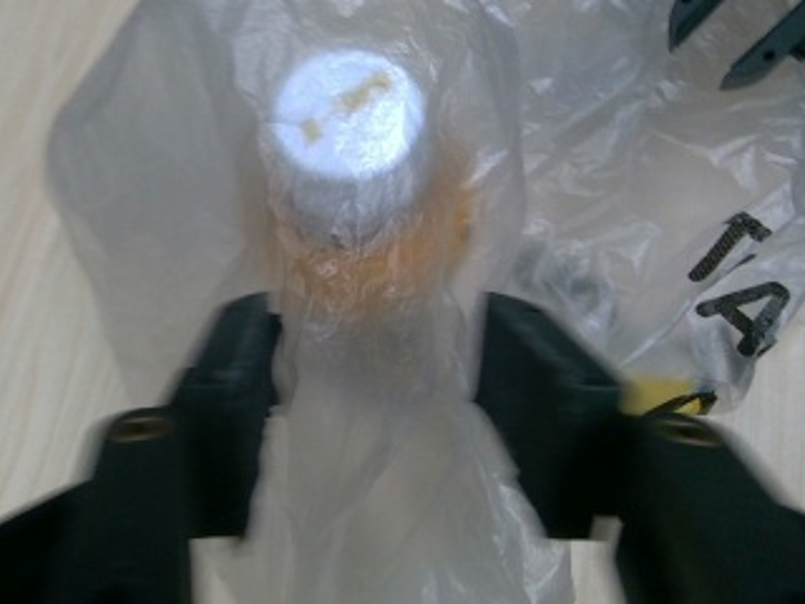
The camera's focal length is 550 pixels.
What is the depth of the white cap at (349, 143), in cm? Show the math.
Actual size: about 3.9 cm
Endpoints: (344, 50), (355, 244)
Size in the image = sqrt((355 - 344)^2 + (244 - 50)^2) = 194 px
Depth = focal length * actual size / size in the image = 550 * 3.9 / 194 = 11.1 cm
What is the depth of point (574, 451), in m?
0.074
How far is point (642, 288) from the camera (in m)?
0.245
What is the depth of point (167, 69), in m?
0.302
